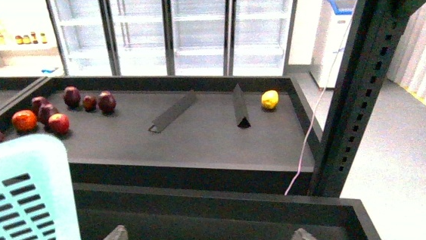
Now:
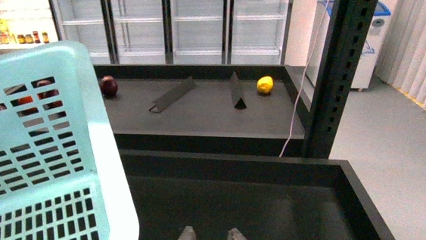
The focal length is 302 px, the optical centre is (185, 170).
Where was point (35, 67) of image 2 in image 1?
[4, 165]
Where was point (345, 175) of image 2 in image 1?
[357, 217]
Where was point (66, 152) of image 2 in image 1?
[46, 239]
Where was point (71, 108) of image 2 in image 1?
[51, 200]
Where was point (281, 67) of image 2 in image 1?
[286, 79]
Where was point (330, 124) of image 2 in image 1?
[342, 163]
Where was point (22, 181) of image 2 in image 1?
out of view
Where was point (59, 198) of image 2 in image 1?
out of view
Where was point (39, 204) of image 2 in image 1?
out of view
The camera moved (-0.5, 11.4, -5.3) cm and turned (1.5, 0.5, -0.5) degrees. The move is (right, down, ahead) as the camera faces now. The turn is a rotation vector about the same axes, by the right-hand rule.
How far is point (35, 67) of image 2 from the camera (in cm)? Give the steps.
In image 1: (4, 165)
Lens distortion: small
Corrected for the turn = (4, 165) rotated by (-1.5, -0.5, 0.5) degrees = (0, 171)
Parallax in y = 171 - 67 = 104 px
Pixels from centre = 171 - 170 = 1 px
Depth = (focal length × move down - pixels from centre × move ahead) / parallax = (302 × 11.4 - 1 × (-5.3)) / 104 = (3442.8 - (-5.3)) / 104 = 3448.1 / 104 = 33.2 cm
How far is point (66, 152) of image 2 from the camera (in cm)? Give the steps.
In image 1: (46, 239)
Lens distortion: small
Corrected for the turn = (46, 239) rotated by (-1.5, -0.5, 0.5) degrees = (41, 246)
Parallax in y = 246 - 152 = 94 px
Pixels from centre = 246 - 170 = 76 px
Depth = (focal length × move down - pixels from centre × move ahead) / parallax = (302 × 11.4 - 76 × (-5.3)) / 94 = (3442.8 - (-402.8)) / 94 = 3845.6 / 94 = 40.9 cm
